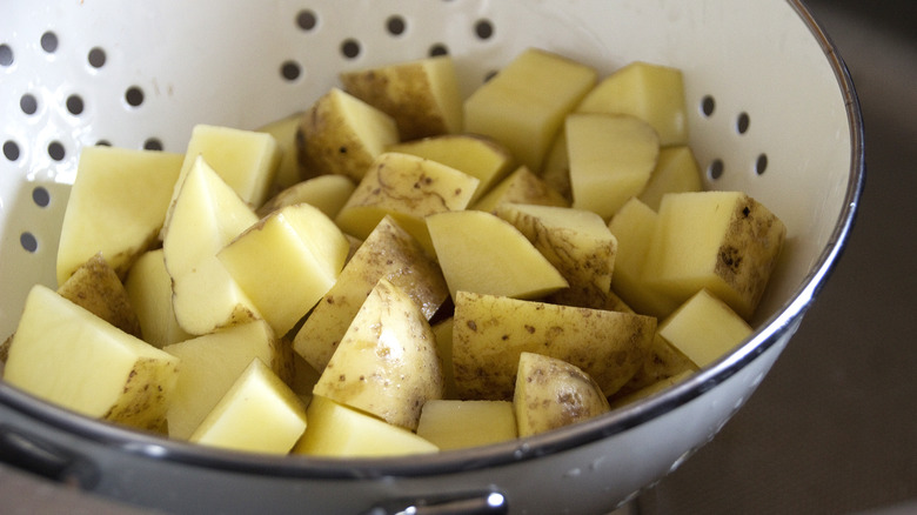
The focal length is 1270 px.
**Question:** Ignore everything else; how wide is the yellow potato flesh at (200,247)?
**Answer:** 2.6 centimetres

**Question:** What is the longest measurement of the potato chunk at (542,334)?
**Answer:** 5.0 centimetres

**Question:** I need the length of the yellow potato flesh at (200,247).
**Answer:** 4.5 centimetres

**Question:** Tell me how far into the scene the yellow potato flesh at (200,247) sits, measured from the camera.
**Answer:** 33.0 centimetres

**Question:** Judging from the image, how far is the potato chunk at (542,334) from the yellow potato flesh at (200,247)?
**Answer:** 9.2 centimetres

